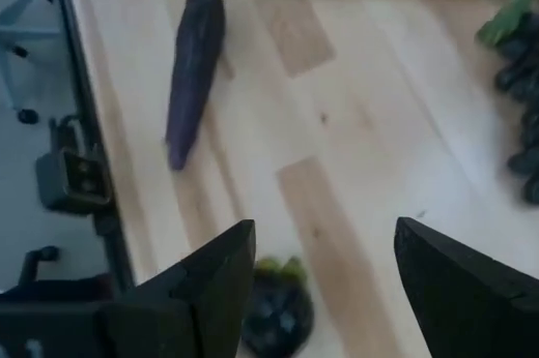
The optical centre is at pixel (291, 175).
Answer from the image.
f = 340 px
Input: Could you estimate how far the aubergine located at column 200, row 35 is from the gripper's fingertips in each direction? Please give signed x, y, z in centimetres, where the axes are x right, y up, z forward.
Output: [-9.4, 13.8, 18.1]
